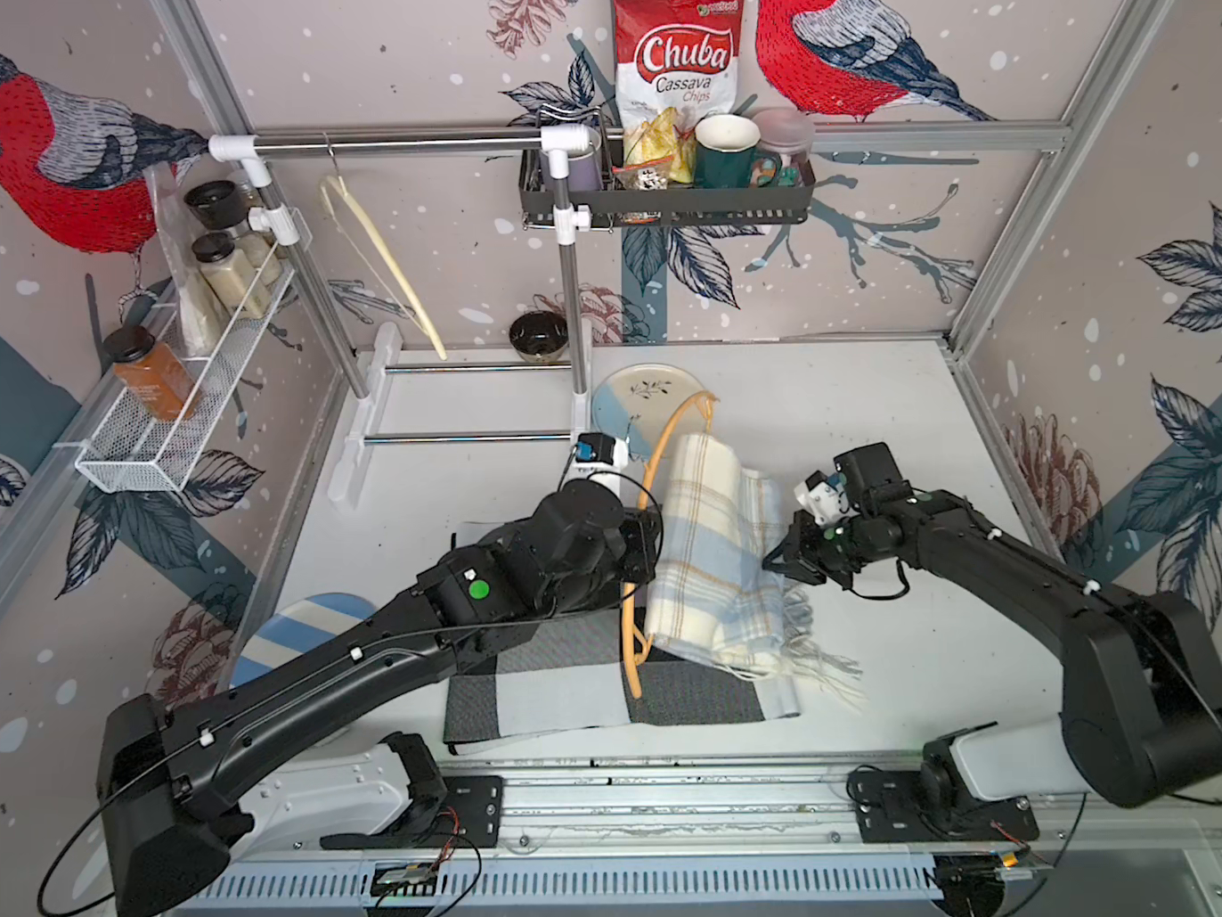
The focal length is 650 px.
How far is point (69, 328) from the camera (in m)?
0.689
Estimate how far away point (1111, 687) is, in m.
0.433
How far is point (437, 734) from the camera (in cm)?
79.7
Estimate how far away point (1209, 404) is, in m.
0.752
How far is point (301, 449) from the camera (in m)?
1.145
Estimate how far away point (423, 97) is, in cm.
92.6
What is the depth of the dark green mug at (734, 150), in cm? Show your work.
Opposite edges: (693, 150), (775, 150)
True size ~ 11.0 cm
Size in the image = 775 - 693 = 82 px
Depth = focal length * true size / size in the image = 650 * 11.0 / 82 = 87.2 cm
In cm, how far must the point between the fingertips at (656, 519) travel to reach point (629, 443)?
11.4
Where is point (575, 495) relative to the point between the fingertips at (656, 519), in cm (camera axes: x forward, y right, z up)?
-19.2, -7.7, 5.6
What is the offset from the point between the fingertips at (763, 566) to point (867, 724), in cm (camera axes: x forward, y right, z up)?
-5.4, 11.9, -18.5
